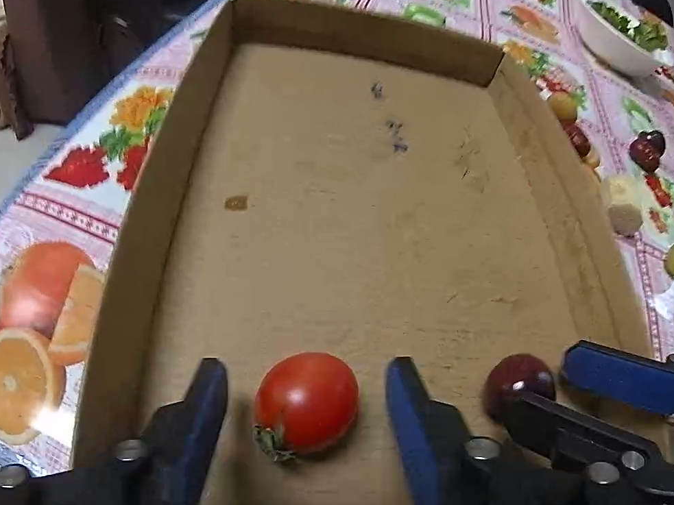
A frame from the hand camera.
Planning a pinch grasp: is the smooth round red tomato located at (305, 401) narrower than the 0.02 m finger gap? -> no
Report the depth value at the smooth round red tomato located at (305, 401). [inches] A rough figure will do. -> 5
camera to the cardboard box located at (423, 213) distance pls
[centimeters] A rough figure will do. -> 20
